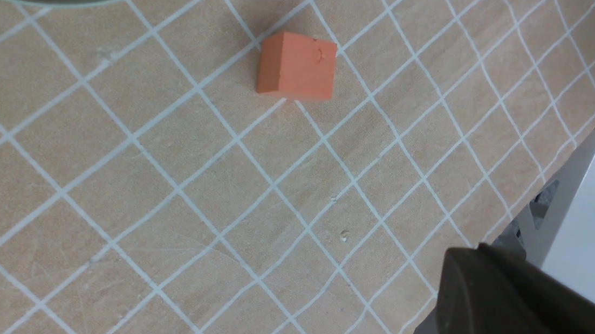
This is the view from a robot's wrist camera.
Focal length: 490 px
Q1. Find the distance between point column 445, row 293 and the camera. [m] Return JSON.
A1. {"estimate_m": 0.113}

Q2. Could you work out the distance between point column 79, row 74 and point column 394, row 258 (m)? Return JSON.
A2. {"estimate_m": 0.252}

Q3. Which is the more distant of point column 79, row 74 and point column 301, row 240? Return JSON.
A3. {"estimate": "point column 301, row 240"}

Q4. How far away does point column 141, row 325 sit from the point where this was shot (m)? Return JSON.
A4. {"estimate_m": 0.292}

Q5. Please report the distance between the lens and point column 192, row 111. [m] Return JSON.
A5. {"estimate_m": 0.296}

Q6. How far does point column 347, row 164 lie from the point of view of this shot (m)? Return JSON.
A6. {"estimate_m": 0.348}

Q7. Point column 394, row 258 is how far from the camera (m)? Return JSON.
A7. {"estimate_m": 0.372}

